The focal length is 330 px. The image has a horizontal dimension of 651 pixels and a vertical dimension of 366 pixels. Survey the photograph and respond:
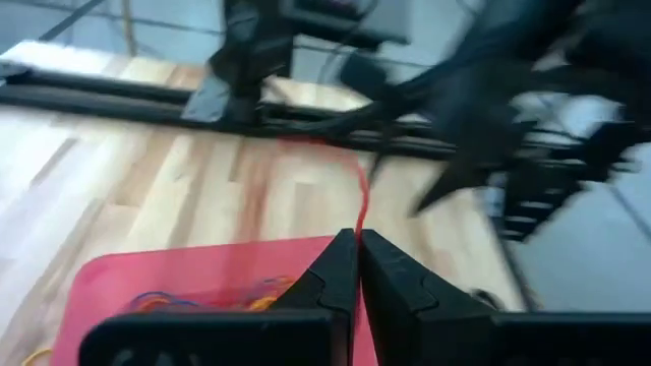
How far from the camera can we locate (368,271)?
87 mm

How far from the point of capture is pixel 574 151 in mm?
598

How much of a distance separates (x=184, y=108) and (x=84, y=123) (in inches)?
5.37

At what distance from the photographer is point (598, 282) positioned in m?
1.509

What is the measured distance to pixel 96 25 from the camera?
7.315ft

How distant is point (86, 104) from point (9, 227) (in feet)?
0.689

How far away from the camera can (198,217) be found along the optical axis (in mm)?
394

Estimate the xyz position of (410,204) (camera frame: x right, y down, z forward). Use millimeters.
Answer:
(117, 27, 469)

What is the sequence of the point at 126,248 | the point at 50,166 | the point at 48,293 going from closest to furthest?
the point at 48,293
the point at 126,248
the point at 50,166

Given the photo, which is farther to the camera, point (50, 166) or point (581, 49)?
point (50, 166)

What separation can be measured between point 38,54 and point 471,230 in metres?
0.753

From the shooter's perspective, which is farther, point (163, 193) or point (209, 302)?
point (163, 193)

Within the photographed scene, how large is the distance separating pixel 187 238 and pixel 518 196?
557 mm

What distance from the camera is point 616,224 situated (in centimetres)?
181.8

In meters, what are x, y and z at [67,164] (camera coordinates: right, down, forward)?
(-0.331, -0.028, 0.413)

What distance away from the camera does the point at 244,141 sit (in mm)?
500

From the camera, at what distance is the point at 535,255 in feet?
5.100
